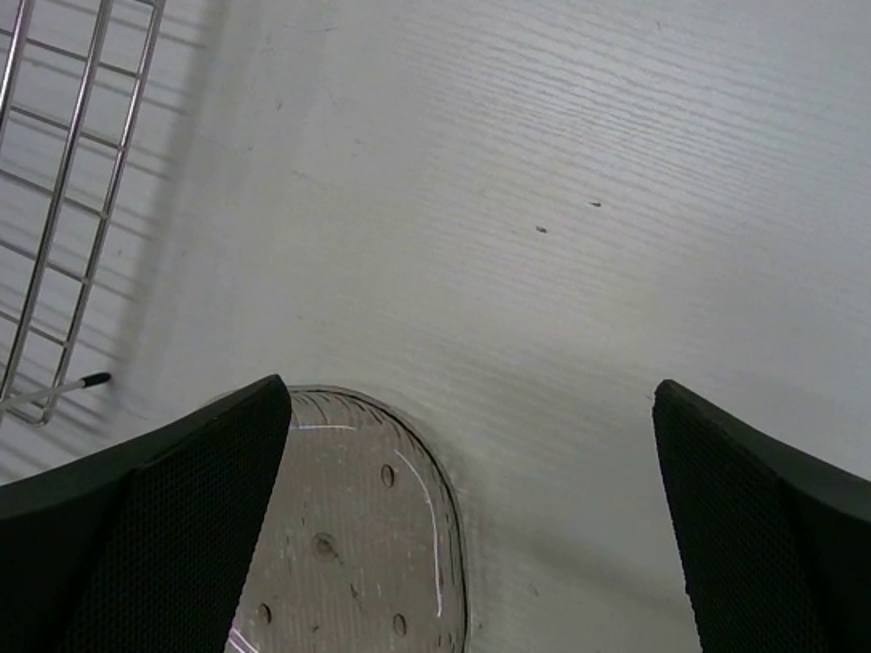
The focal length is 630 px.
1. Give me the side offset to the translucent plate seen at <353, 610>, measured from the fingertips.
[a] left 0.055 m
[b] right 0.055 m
a
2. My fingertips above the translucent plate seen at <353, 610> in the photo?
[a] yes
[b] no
a
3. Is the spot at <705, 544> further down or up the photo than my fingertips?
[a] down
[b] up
a
